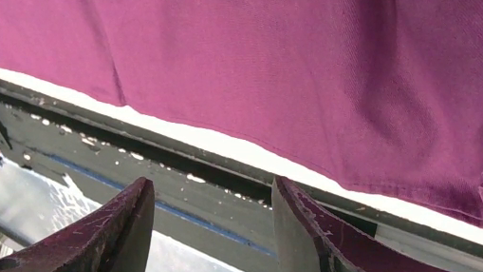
### The purple cloth at pixel column 383, row 33, relative to the gripper: left side or right side? Use a full sentence.
To line up with the purple cloth at pixel column 383, row 33, the gripper must shift right.

### Given the gripper's current pointing direction, how far ahead of the fingertips is the purple cloth at pixel column 383, row 33? Round it. Use a full sentence.
In the gripper's forward direction, the gap from the tips to the purple cloth at pixel column 383, row 33 measures 0.06 metres.

